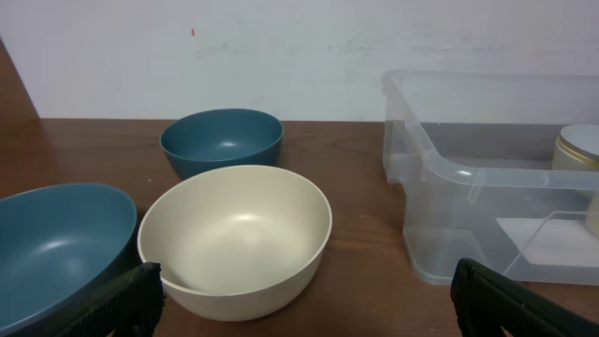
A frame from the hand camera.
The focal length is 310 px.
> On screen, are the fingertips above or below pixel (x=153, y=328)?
above
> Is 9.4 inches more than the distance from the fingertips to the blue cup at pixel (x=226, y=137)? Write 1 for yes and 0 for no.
0
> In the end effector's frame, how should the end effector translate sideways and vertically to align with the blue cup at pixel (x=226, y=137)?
left by 4.7 inches, down by 3.7 inches
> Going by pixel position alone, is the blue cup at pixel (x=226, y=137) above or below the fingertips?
above
